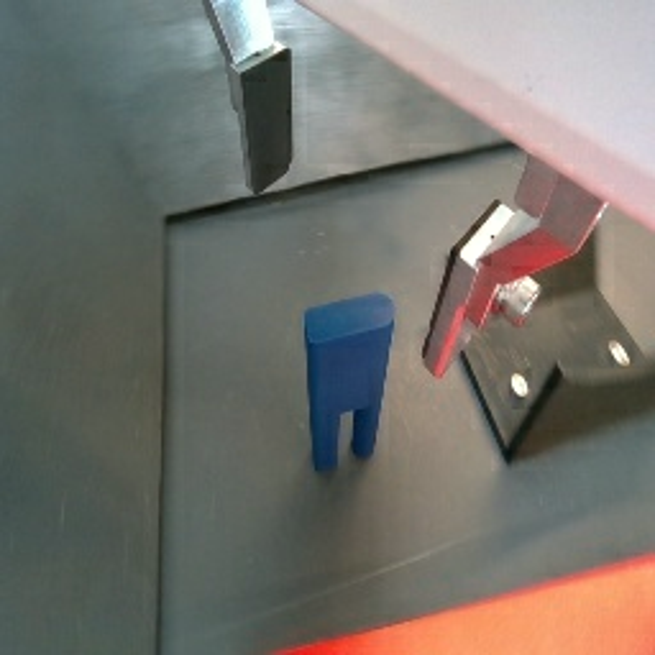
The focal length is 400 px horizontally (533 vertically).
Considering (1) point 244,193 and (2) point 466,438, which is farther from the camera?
(1) point 244,193

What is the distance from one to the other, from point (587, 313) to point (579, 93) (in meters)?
0.280

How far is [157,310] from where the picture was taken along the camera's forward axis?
0.292 meters

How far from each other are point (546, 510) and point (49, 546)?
0.850 ft

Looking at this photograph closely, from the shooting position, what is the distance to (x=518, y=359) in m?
0.272

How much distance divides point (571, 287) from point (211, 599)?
29.2 centimetres

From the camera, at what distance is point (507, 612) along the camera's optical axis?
0.162 meters

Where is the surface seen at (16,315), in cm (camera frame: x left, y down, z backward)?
(16.1, -0.6, -21.0)

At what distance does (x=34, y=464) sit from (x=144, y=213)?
0.184 metres

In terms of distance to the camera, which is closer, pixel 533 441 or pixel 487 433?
pixel 533 441

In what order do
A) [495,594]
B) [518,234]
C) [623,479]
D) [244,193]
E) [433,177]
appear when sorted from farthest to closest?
[433,177]
[244,193]
[623,479]
[495,594]
[518,234]

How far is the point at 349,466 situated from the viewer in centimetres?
24.6

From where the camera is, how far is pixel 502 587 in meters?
0.213

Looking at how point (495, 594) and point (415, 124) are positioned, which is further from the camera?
point (415, 124)

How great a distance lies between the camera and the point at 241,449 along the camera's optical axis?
253 mm

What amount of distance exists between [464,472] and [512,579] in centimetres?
4.9

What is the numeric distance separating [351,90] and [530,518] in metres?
0.292

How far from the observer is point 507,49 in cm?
6.3

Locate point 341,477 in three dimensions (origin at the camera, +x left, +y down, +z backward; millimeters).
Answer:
(-13, 67, -243)

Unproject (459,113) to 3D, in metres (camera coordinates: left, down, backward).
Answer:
(-0.133, -0.155, -0.380)

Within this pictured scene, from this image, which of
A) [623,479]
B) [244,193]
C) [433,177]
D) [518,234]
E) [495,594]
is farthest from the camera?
[433,177]

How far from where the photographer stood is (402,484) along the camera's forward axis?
24.0cm

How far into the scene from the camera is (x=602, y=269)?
319mm
